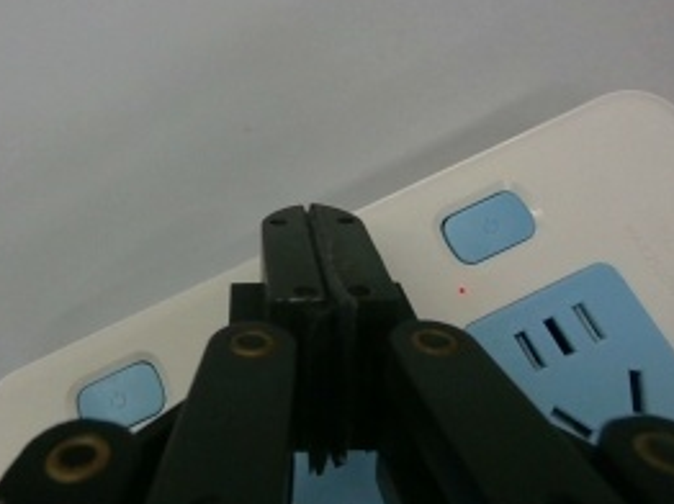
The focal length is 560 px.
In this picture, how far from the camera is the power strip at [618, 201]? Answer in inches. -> It's 5in away.
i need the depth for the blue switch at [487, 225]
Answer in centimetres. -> Looks like 12cm.
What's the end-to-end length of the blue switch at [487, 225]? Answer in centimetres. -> About 2cm, I think.
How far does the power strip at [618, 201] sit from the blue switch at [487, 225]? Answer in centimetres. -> roughly 3cm
